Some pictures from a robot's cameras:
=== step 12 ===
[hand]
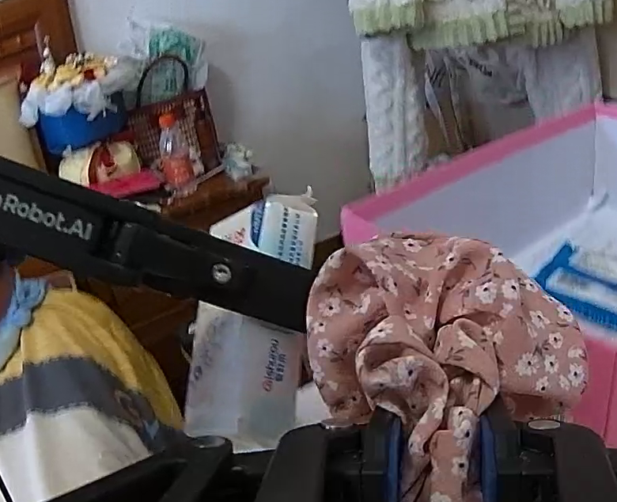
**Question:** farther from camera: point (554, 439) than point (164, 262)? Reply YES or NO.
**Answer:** NO

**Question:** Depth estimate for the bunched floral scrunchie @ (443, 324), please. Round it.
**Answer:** roughly 5 inches

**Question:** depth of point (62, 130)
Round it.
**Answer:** roughly 46 inches

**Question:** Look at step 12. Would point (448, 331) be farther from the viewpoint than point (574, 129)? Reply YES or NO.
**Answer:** NO

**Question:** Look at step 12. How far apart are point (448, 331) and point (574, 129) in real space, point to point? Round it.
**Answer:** roughly 16 inches

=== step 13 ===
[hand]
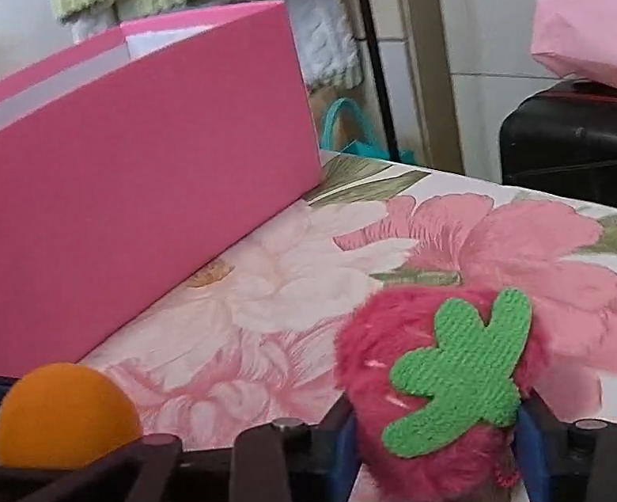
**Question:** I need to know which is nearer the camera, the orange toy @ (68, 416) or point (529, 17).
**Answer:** the orange toy @ (68, 416)

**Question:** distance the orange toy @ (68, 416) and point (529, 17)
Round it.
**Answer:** roughly 35 inches

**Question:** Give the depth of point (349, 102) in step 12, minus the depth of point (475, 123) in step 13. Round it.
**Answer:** 26 inches

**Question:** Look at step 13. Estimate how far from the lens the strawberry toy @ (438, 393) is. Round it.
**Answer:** roughly 5 inches

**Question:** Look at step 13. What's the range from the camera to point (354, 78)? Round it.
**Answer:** roughly 50 inches

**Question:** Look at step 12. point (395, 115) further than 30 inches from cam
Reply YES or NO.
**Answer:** YES

